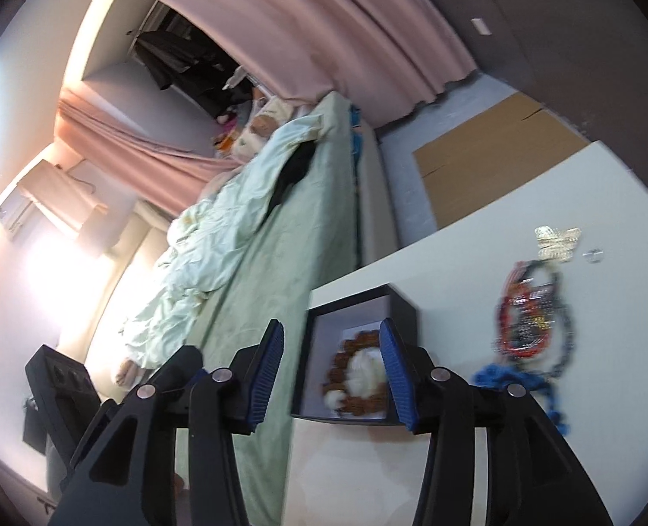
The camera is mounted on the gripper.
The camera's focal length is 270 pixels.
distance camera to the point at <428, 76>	44.9 in.
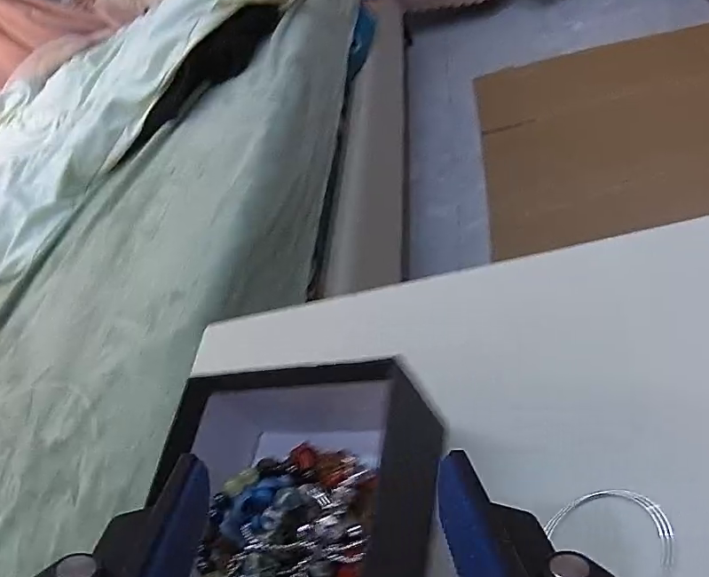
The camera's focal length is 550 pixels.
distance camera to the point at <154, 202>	21.4 in.
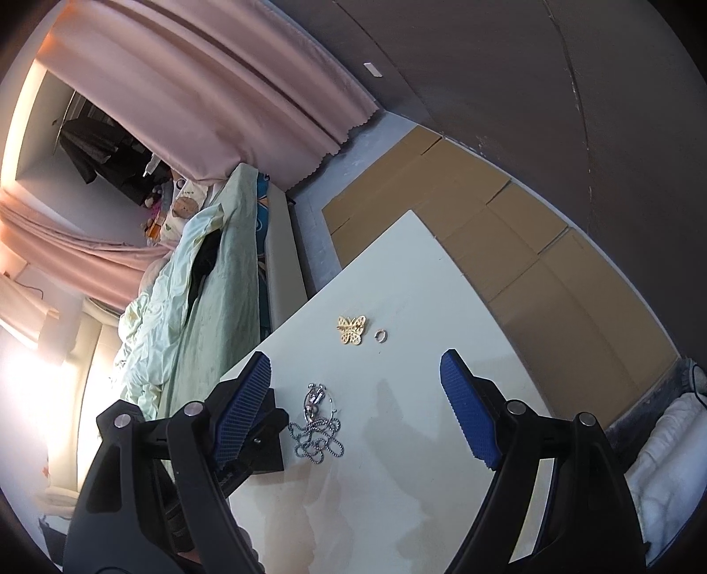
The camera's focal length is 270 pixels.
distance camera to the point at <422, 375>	8.4 in.
